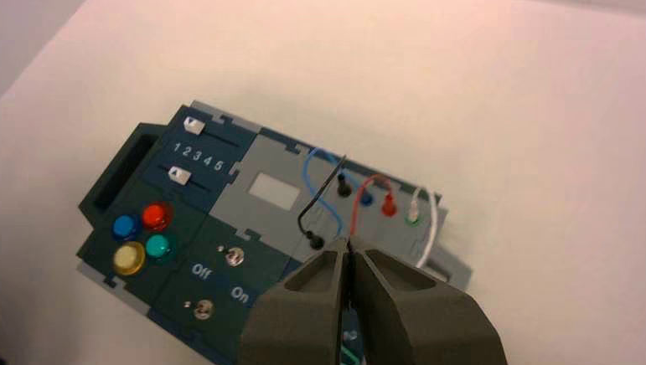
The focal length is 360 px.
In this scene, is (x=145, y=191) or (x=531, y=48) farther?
(x=531, y=48)

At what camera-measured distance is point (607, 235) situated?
355mm

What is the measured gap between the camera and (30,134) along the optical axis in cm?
56.5

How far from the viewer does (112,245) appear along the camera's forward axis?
359 mm

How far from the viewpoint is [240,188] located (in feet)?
1.174

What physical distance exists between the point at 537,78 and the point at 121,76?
0.609 m

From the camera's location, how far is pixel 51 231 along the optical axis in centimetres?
48.5

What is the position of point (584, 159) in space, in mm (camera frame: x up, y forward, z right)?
(26, 389, 291)

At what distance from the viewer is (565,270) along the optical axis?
1.148 feet

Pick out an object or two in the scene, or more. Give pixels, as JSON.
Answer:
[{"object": "wires", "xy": [322, 201]}]

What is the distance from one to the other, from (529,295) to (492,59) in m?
0.297

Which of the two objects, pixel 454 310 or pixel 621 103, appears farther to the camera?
pixel 621 103

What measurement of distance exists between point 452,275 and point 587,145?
0.249 meters

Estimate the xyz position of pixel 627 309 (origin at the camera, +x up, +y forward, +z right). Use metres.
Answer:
(-0.120, 0.328, 0.288)

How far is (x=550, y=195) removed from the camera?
38.1cm

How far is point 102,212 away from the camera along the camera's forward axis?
384 mm

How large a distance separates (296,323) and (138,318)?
420 mm

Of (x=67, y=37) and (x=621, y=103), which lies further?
(x=67, y=37)
